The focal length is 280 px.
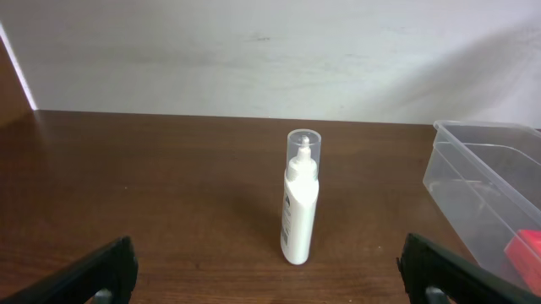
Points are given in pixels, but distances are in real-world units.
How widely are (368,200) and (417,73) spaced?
0.339 metres

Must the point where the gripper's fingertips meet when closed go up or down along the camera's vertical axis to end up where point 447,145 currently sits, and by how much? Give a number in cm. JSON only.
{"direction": "up", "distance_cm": 4.3}

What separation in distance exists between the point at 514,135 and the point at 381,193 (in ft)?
0.646

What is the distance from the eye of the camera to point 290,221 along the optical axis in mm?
257

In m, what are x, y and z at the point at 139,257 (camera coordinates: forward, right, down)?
(0.290, -0.141, 0.112)

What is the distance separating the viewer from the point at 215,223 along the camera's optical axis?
1.107 ft

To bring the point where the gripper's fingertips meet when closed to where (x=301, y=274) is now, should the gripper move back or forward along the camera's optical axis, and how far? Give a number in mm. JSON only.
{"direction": "forward", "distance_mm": 184}

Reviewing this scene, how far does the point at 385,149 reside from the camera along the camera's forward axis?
51.5 centimetres

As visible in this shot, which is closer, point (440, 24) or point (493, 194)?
point (493, 194)

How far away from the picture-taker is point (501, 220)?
263 mm

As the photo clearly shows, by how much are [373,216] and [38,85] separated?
2.393 ft

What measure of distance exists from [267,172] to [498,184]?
28.5cm

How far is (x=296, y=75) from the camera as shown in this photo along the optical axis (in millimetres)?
576

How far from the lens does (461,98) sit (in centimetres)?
59.2

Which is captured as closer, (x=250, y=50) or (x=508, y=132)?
(x=508, y=132)

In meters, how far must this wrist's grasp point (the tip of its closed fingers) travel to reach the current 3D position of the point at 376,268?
0.239

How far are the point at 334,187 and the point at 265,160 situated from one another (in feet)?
0.409

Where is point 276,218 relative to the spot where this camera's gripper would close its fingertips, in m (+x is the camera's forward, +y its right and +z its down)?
(0.254, 0.008, 0.050)

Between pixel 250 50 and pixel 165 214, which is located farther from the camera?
pixel 250 50

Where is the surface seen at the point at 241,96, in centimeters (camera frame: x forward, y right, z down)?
(60.0, -6.6, -12.3)

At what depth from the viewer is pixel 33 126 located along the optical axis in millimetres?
555

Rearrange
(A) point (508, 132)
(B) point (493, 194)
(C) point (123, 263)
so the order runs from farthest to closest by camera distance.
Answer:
1. (A) point (508, 132)
2. (B) point (493, 194)
3. (C) point (123, 263)

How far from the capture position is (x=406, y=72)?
0.567m

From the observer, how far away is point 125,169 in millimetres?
433

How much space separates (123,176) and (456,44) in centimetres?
65.2

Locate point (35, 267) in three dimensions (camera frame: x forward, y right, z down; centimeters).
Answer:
(27.5, -24.0, 11.6)

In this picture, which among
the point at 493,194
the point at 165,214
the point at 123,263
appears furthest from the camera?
the point at 165,214
